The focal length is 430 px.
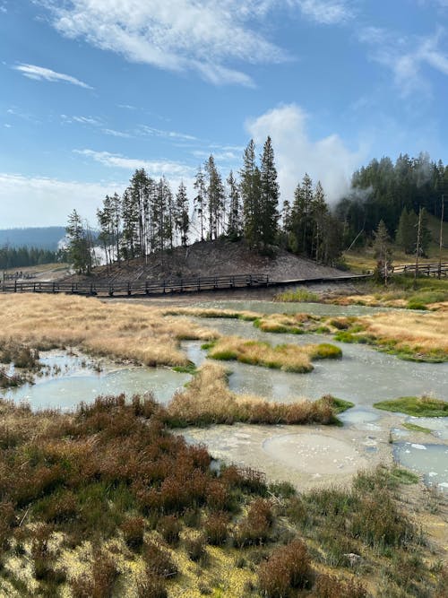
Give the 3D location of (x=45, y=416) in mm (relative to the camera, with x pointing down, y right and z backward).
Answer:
(3637, -5538, -13227)

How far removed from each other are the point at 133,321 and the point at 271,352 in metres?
14.4

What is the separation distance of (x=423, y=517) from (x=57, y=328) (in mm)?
27382

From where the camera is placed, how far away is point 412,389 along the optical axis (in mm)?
19281

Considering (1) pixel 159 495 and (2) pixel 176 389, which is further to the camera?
(2) pixel 176 389

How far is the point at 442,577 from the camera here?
6.67m

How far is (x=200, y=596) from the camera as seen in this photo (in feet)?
20.8

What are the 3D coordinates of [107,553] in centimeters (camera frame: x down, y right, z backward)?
(421, -193, -705)

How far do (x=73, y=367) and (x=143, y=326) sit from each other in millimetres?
11171

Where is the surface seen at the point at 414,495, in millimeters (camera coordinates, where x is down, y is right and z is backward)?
(4457, 4324, -9695)

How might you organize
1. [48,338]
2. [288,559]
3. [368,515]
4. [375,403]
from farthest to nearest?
[48,338]
[375,403]
[368,515]
[288,559]

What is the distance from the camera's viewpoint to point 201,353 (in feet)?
86.2

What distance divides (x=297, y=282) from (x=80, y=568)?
64.4m

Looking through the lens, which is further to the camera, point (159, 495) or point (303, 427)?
point (303, 427)

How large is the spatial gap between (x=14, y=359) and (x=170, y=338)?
989 cm

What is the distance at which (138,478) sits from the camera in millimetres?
9477

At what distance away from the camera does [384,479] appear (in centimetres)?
1022

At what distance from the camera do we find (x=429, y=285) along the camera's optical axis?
6544 centimetres

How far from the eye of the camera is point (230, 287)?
2635 inches

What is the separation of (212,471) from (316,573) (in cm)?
400

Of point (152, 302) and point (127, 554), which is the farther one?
point (152, 302)

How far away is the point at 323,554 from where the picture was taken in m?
7.26

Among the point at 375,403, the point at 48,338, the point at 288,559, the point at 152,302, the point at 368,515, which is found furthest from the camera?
the point at 152,302
